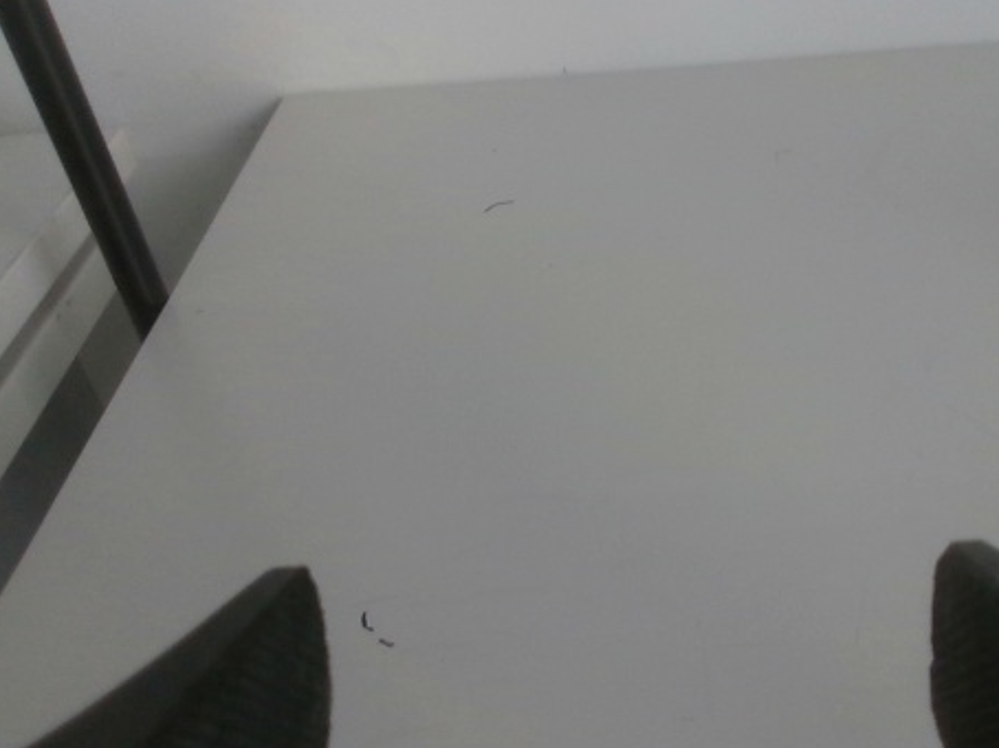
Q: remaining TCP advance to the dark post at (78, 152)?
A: 0.319 m
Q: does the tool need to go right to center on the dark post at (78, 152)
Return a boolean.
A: false
